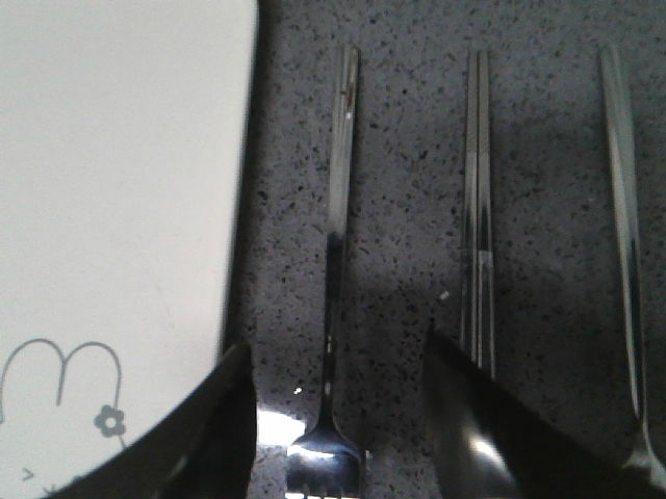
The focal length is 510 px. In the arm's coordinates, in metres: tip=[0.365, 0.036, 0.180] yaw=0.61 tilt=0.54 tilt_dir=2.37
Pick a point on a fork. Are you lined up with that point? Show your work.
Fork: pixel (325, 462)
Where the gripper would land: (363, 360)
Error right in the picture: about -0.012 m
Error up in the picture: about -0.032 m
Picture right, in the arm's axes = (cos(yaw), sin(yaw)) = (cos(0.61), sin(0.61)) = (0.820, 0.573)
Picture up, in the arm's axes = (-sin(yaw), cos(yaw)) = (-0.573, 0.820)
Move = error right * picture right + error up * picture up = -0.012 * (0.820, 0.573) + (-0.032) * (-0.573, 0.820) = (0.008, -0.033) m
Goal = tip + move = (0.365, 0.036) + (0.008, -0.033) = (0.373, 0.003) m
Distance to move = sqrt(0.008^2 + (-0.033)^2) = 0.034 m
Lined up (within 0.02 m)? 0.034 >= 0.02, so no
